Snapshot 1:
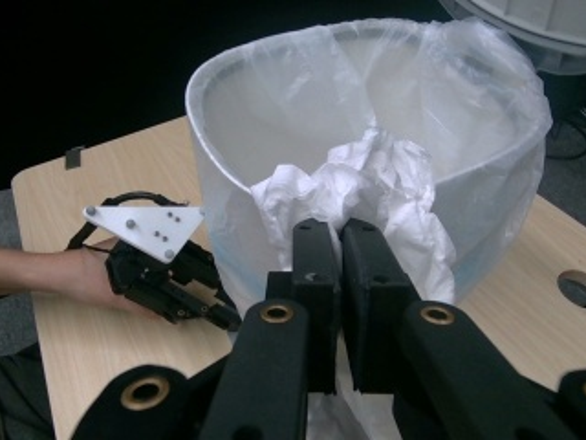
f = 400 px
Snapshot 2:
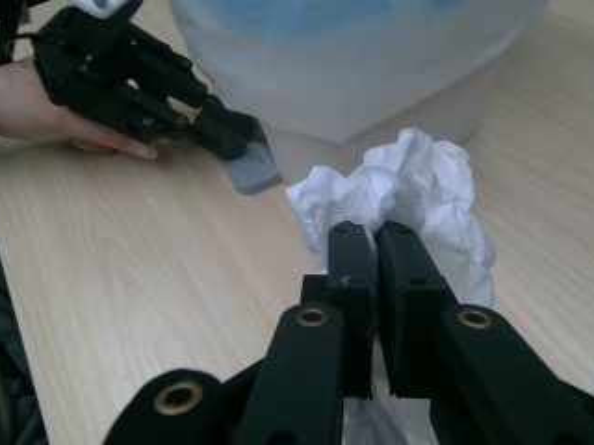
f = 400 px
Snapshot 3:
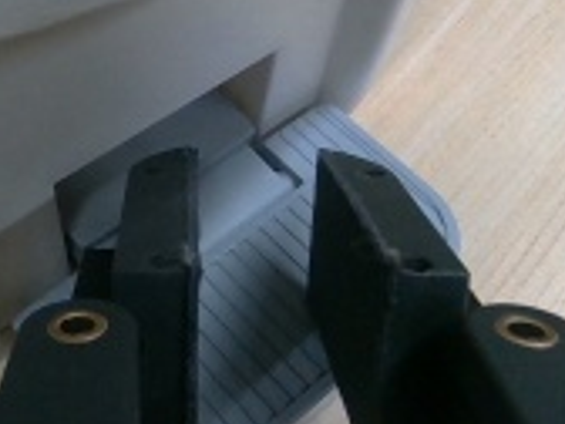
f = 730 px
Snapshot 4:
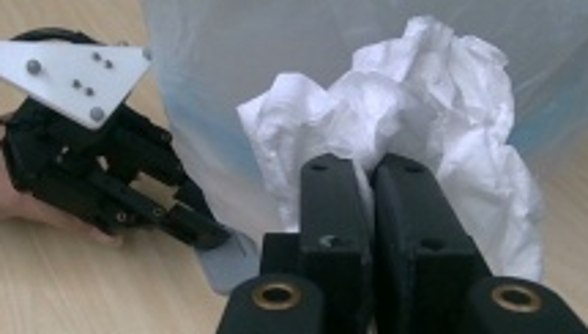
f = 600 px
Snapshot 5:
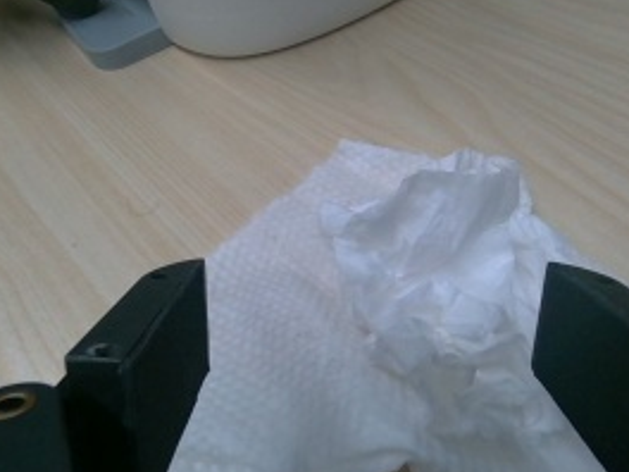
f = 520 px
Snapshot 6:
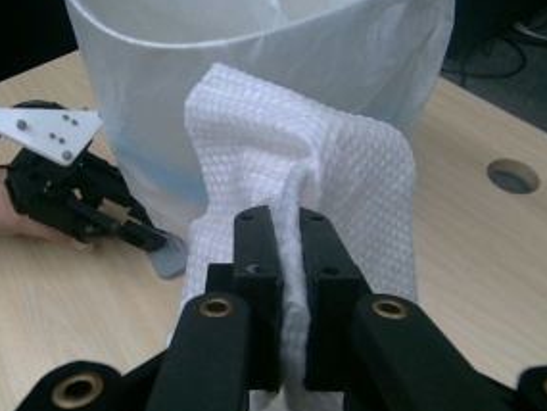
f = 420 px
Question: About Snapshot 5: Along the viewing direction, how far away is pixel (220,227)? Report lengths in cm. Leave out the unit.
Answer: 18.4

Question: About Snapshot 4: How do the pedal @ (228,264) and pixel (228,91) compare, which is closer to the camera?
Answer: pixel (228,91)

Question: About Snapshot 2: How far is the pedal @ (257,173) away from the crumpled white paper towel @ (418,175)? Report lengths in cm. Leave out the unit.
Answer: 18.8

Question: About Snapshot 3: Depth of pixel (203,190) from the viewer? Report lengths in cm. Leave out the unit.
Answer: 11.5

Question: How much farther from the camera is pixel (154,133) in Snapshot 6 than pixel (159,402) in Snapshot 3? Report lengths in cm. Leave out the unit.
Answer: 14.3

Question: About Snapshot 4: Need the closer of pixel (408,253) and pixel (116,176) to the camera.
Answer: pixel (408,253)

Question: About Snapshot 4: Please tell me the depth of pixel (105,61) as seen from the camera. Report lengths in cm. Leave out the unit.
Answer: 30.2

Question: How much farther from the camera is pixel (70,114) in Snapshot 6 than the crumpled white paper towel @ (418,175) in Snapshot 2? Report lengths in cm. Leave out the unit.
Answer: 17.0

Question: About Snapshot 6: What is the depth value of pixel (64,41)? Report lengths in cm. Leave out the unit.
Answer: 120.5

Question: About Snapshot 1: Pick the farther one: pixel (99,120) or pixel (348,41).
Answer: pixel (99,120)

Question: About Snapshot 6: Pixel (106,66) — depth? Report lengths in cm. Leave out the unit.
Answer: 20.0

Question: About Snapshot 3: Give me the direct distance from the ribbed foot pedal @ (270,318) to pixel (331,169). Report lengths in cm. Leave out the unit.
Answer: 2.4

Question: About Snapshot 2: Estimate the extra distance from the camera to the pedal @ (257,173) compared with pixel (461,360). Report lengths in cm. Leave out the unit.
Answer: 24.0

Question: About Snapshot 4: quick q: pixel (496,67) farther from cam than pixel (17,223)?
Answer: no

